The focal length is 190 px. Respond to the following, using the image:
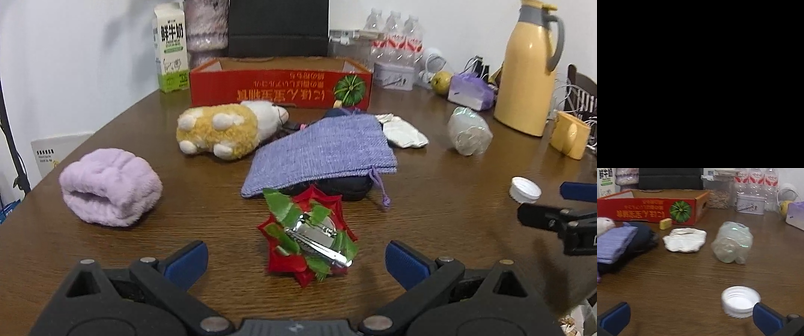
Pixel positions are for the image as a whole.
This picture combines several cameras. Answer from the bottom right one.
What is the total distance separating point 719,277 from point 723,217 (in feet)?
1.155

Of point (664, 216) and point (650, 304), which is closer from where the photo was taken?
point (650, 304)

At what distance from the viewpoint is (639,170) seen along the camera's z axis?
70.3 cm

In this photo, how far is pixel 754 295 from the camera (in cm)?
20.2

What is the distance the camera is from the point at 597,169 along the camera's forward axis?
655 mm

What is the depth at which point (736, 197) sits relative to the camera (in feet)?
2.391

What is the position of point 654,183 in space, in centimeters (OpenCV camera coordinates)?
(-18.0, -27.3, 71.0)

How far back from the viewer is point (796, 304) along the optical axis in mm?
212

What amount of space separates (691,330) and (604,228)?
0.302 m

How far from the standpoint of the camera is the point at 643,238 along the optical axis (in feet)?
1.017

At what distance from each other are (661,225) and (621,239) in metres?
0.188

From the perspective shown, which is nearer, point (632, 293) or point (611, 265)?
point (632, 293)

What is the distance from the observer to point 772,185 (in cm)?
68.8

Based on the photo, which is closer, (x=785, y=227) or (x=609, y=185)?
(x=785, y=227)

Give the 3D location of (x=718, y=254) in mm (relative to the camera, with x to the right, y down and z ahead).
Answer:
(28, 4, 302)

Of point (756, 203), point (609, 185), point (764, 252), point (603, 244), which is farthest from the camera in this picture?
point (609, 185)

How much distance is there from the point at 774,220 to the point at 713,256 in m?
0.362

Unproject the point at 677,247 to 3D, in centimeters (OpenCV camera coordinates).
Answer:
(-4.0, -0.9, 33.7)

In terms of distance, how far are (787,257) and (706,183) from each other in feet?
1.498

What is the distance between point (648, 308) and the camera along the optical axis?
0.202 meters

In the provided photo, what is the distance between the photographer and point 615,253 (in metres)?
0.249

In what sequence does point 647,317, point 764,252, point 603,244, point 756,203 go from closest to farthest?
point 647,317
point 603,244
point 764,252
point 756,203

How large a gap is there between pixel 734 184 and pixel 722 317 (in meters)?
0.619
